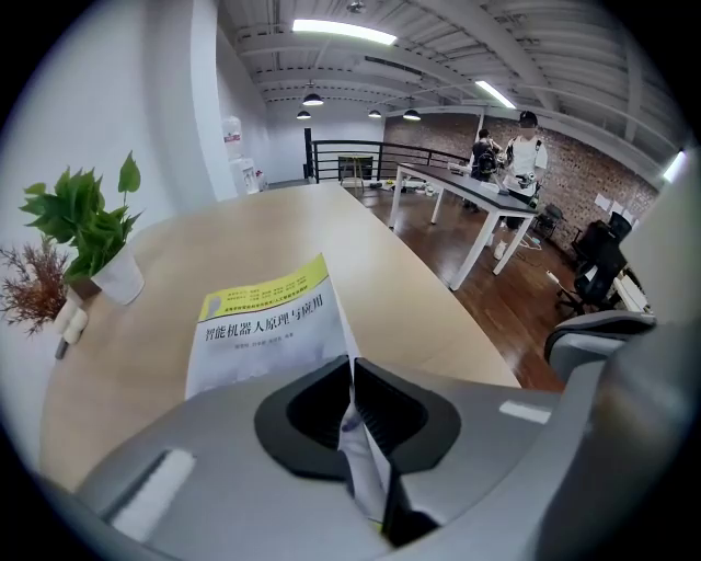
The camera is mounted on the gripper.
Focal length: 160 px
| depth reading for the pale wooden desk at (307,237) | 319 millimetres |
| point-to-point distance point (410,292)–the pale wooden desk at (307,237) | 220 millimetres |
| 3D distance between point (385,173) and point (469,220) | 2629 millimetres |
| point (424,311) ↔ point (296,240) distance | 257 millimetres |
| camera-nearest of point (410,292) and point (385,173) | point (410,292) |
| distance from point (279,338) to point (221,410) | 91 millimetres |
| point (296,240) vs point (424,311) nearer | point (424,311) |
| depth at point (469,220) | 2382 millimetres |
